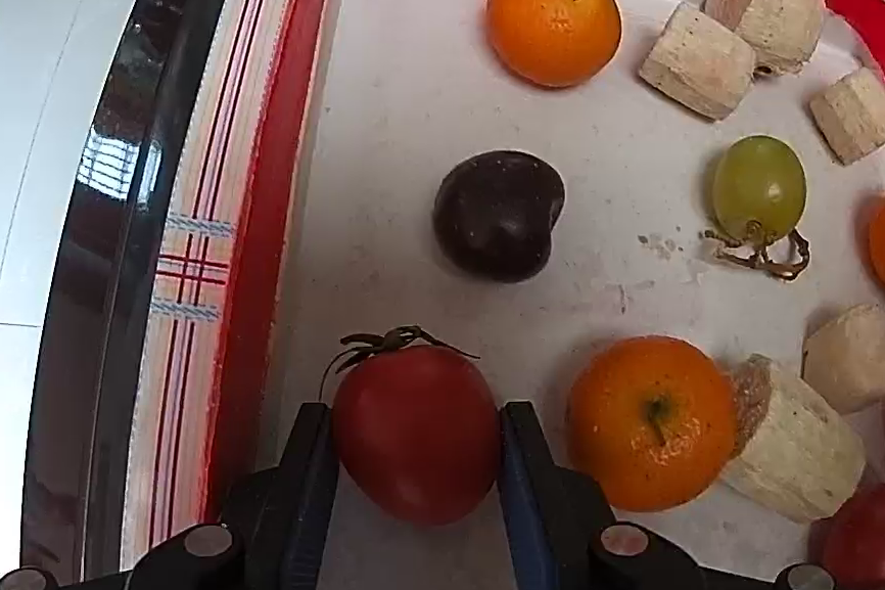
Query: Using column numbers that increase to the right, is the column of the green grape at (757, 186) the smaller number compared with the dark plum?
Result: no
Query: Splitting the image with a vertical line between the dark plum and the green grape at (757, 186), is the dark plum in the right or left part?
Result: left
